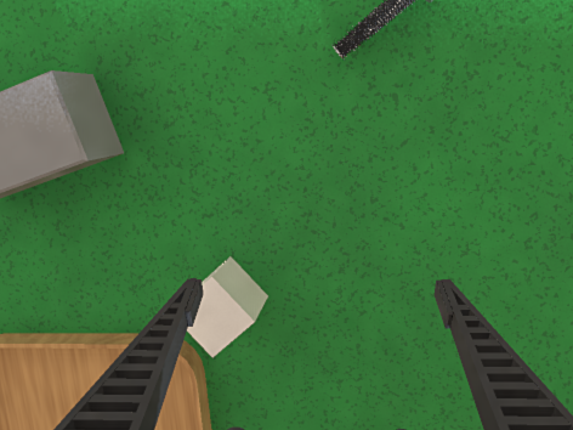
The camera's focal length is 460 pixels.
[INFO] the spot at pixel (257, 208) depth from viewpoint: 24.8 centimeters
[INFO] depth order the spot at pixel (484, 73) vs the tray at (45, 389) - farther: The tray at (45, 389)
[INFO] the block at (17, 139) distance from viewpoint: 22.4 centimeters
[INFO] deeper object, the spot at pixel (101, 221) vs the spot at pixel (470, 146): The spot at pixel (101, 221)
